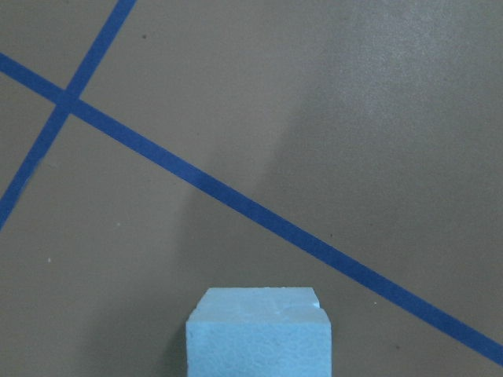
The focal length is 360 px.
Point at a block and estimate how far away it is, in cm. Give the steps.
Location: (245, 331)
Opposite edges: (186, 332), (330, 332)
Size in pixels = 330 − 186 = 144 px
True size ≈ 5.7 cm
Distance = focal length × true size ÷ size in pixels = 360 × 5.7 ÷ 144 = 14.2 cm
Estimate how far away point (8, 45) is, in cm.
21.9
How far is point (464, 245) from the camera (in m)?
0.198
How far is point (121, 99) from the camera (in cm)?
21.3
